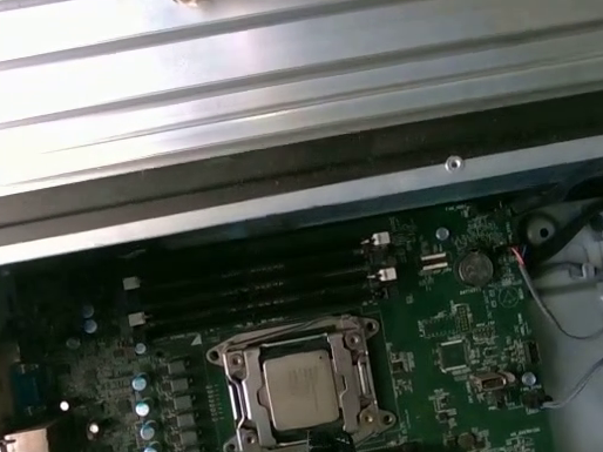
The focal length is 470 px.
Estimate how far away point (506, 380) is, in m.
0.264
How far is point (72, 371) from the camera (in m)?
0.274
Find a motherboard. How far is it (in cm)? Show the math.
Pixel: (188, 364)
Edges: (18, 417), (537, 360)
Apparent size = sqrt((537 - 18)**2 + (417 - 360)**2) = 522 px
Actual size ~ 30.3 cm
Distance = focal length * actual size / apparent size = 470 * 30.3 / 522 = 27.3 cm
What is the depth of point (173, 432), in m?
0.273
